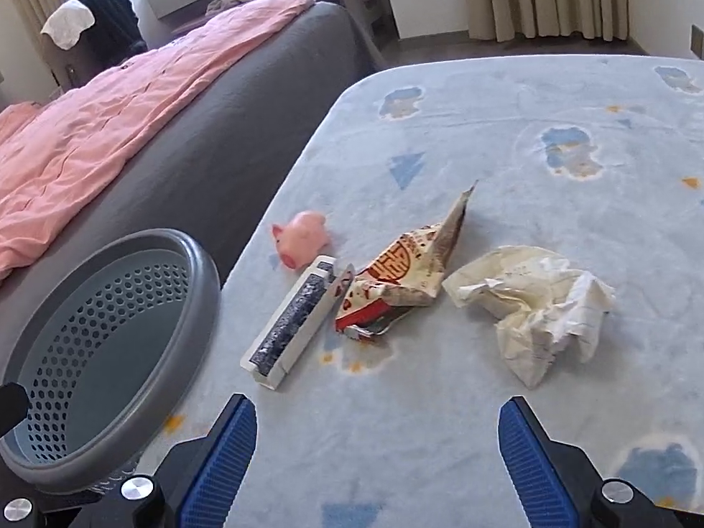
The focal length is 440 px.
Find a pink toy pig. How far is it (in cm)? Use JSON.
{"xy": [299, 241], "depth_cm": 30.4}
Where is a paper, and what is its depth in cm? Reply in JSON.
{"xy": [551, 306], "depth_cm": 20.3}
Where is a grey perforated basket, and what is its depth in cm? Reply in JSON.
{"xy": [108, 355], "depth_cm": 44.0}
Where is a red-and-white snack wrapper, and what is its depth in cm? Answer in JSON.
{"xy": [407, 274], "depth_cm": 27.9}
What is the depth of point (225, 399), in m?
0.258
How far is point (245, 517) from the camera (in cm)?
20.3
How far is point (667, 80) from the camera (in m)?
0.397
